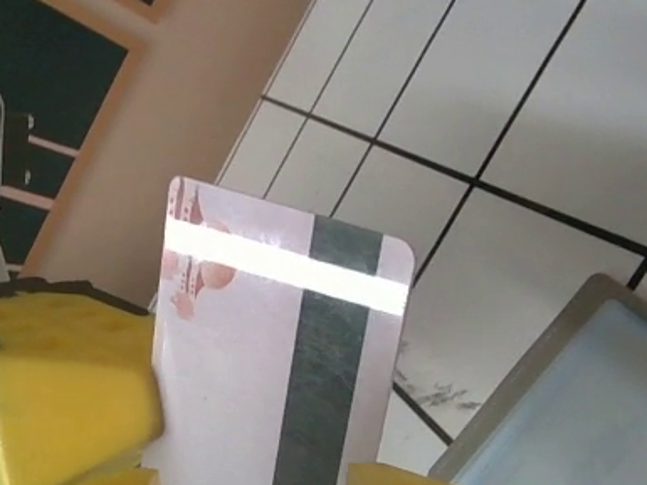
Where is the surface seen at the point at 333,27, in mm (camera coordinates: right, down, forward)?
(7, -165, 517)

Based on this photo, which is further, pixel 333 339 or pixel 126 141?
pixel 126 141

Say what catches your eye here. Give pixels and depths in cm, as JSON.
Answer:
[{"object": "pale credit card", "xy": [274, 400], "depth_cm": 11.4}]

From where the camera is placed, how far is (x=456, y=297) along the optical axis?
0.305 m

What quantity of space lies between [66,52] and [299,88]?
21.3 cm

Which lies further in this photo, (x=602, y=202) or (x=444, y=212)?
(x=444, y=212)

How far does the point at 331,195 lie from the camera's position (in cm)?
42.3

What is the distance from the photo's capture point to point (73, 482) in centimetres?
12.9

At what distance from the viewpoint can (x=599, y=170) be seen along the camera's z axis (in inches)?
10.71

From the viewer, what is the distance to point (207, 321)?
12.1 cm

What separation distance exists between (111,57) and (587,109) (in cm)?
42.5

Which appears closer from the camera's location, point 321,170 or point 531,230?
point 531,230

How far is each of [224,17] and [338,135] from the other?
224 mm

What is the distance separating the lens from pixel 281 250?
0.110 m

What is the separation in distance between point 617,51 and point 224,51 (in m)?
0.394

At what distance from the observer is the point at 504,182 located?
1.015 ft

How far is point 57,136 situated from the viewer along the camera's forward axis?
0.576m

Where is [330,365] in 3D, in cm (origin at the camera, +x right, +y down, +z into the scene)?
(0.1, 2.0, 10.7)
